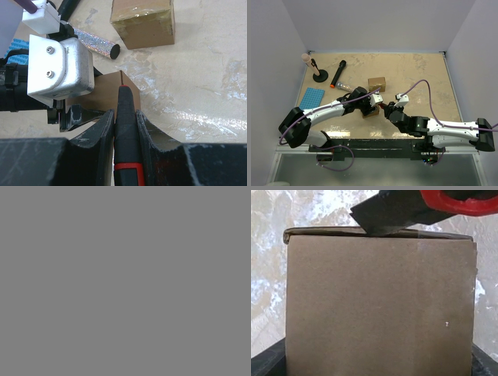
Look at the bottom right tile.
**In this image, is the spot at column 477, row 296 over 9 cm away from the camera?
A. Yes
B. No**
A. Yes

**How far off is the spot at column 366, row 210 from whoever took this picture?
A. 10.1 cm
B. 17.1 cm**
A. 10.1 cm

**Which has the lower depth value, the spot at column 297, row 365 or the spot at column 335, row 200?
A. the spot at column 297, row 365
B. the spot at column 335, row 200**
A. the spot at column 297, row 365

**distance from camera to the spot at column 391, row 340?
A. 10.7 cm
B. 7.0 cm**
A. 10.7 cm

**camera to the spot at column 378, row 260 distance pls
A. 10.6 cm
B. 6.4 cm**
A. 10.6 cm

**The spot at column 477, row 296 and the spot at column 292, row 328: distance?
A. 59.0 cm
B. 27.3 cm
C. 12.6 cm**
C. 12.6 cm

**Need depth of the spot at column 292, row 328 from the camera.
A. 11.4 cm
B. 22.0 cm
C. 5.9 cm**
A. 11.4 cm

